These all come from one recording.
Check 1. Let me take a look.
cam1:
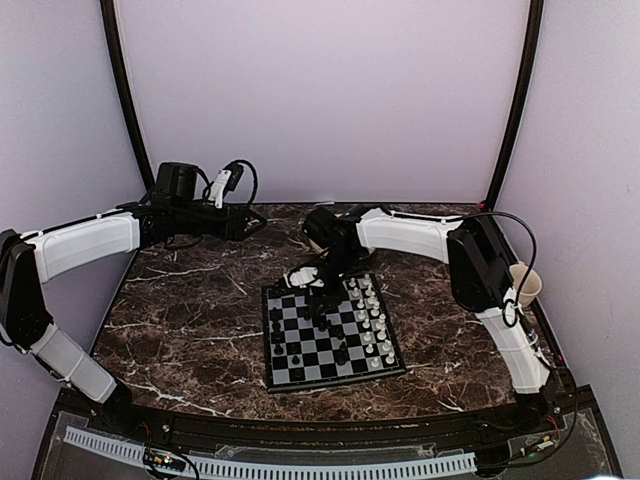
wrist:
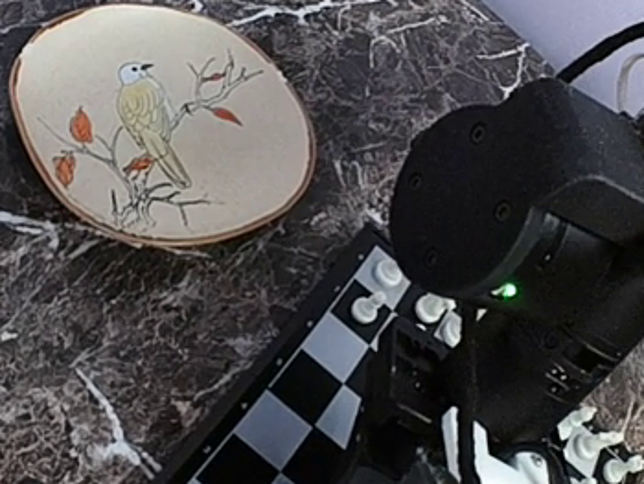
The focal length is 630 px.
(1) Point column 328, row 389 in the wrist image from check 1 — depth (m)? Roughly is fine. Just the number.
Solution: 0.35
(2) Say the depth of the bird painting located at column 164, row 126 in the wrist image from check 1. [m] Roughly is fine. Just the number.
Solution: 0.39
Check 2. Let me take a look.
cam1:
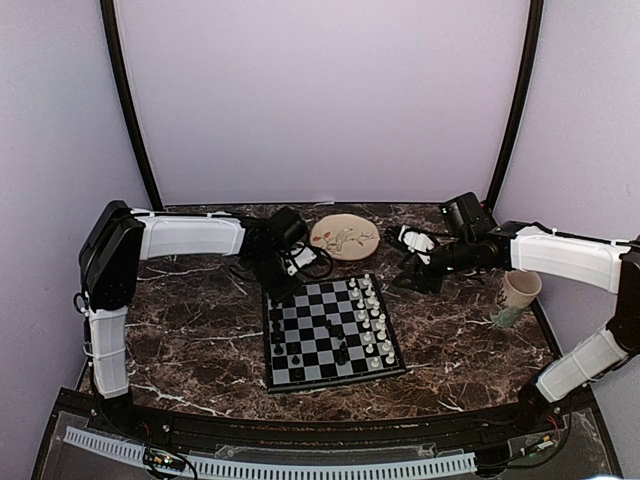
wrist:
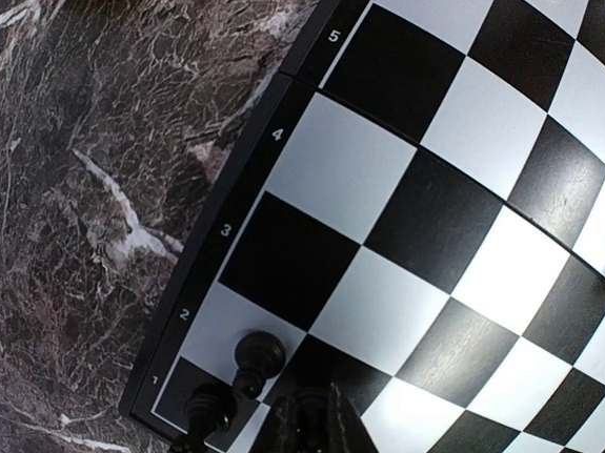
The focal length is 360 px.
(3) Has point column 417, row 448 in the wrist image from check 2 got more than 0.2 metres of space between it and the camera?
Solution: no
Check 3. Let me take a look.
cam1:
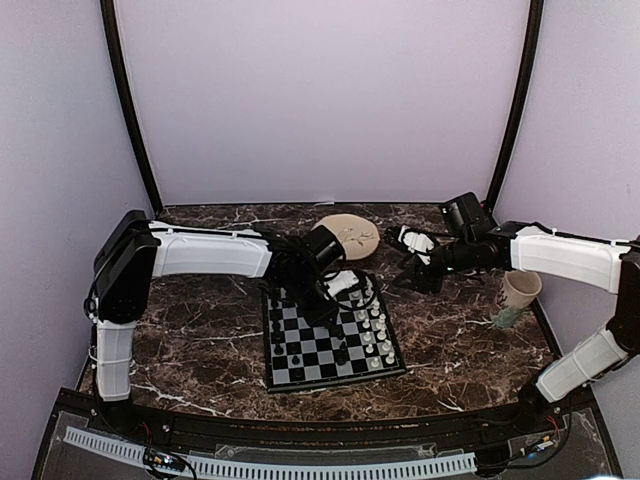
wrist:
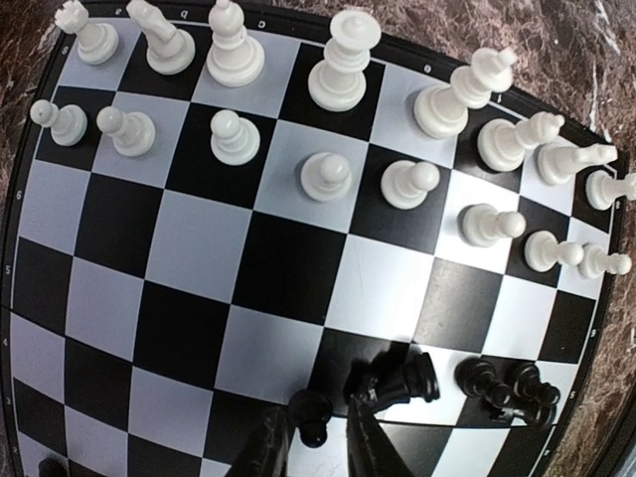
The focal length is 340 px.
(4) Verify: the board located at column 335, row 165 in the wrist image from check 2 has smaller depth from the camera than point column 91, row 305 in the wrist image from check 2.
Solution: yes
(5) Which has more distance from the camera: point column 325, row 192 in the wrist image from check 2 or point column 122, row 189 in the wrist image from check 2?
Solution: point column 122, row 189 in the wrist image from check 2
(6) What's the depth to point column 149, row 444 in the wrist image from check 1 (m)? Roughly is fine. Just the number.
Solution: 0.30
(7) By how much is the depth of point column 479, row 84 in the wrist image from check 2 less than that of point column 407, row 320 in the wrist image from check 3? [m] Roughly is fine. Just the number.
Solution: 0.02
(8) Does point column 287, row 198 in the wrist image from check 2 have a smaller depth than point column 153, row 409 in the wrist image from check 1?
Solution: yes
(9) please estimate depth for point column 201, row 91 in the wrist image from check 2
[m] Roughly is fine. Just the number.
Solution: 0.12
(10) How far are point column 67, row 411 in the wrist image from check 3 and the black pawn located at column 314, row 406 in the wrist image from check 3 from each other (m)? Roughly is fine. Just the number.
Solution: 0.11
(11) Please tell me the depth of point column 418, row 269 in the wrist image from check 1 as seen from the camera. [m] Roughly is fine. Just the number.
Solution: 0.19
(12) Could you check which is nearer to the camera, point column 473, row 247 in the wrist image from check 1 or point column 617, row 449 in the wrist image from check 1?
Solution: point column 473, row 247 in the wrist image from check 1
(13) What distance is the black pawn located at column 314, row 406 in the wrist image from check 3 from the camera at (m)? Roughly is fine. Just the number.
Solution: 0.10
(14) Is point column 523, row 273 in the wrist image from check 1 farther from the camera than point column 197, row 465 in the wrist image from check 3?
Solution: yes
